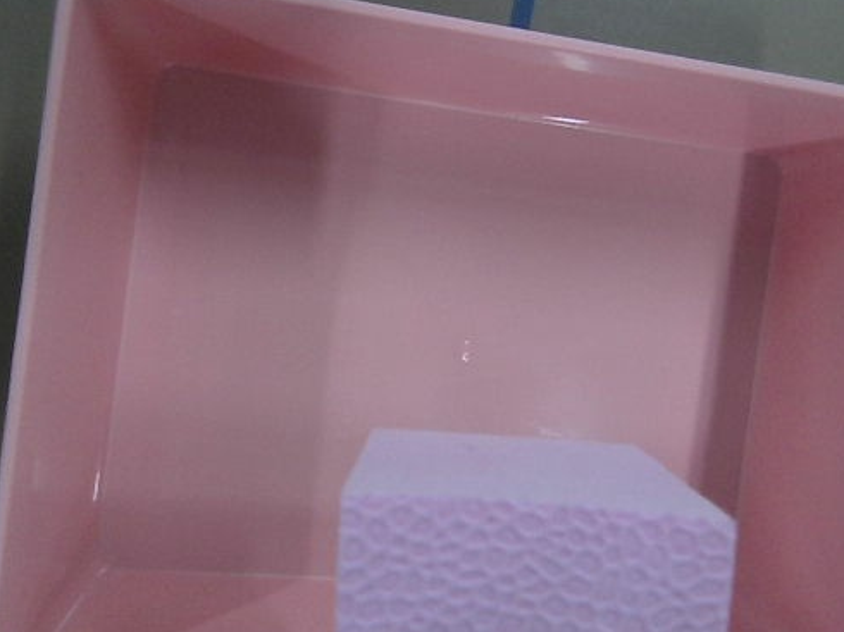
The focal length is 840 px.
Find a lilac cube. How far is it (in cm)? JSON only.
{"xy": [541, 557], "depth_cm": 13.2}
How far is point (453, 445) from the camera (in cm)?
15.8
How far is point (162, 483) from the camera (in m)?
0.367
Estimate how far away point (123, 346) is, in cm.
36.0
